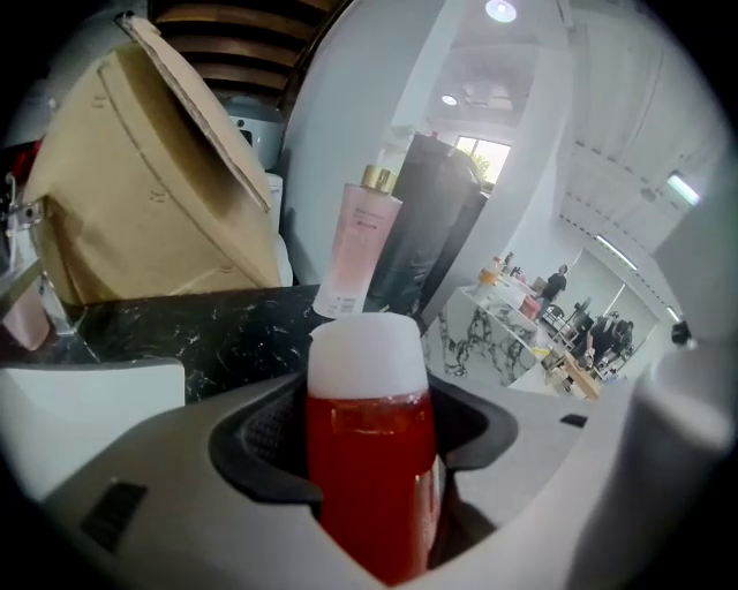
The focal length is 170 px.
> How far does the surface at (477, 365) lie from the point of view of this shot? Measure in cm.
It's about 66.7 cm away.
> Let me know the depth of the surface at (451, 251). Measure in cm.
Looks like 117.9 cm.
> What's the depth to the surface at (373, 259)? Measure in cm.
Depth: 22.6 cm.
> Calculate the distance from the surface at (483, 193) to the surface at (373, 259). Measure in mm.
Best guess: 1224 mm.
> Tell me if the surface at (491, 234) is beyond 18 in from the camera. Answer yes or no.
yes
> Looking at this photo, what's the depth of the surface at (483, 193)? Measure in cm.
That's 94.1 cm.
